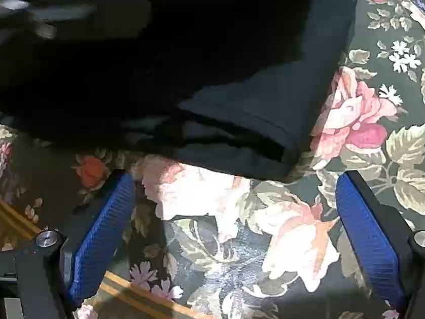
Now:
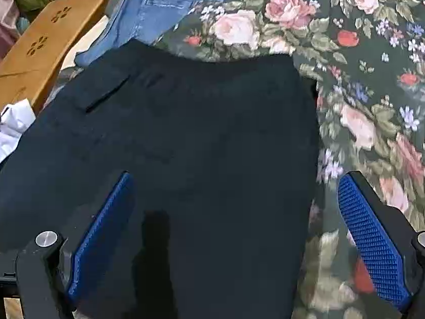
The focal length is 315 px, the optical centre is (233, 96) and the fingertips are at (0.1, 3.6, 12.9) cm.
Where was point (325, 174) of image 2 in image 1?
[402, 64]
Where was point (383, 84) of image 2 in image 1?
out of view
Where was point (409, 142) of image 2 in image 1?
out of view
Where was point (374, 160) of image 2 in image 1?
out of view
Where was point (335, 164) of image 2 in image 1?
[412, 56]
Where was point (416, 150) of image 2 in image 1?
out of view
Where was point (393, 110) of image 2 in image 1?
out of view
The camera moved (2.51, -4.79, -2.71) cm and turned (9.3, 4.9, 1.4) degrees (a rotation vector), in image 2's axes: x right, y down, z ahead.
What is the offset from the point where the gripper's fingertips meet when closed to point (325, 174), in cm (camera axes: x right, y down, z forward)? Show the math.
Match in image 1: (402, 64)
Lens distortion: too large to triangulate
Depth ≈ 21.1 cm
Right of the camera ≈ 6.5 cm
Down from the camera ≈ 5.5 cm
Offset = (right, down, depth) - fingertips = (6.5, 5.5, 21.1) - (0.1, 3.6, 12.9) = (6.4, 1.9, 8.2) cm
Between the fingers? no
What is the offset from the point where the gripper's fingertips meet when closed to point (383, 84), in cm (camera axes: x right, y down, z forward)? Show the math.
Match in image 1: out of view, so can't triangulate
Depth ≈ 32.3 cm
Right of the camera ≈ 16.8 cm
Down from the camera ≈ -1.3 cm
Offset = (right, down, depth) - fingertips = (16.8, -1.3, 32.3) - (0.1, 3.6, 12.9) = (16.7, -4.9, 19.4) cm
Between the fingers? no
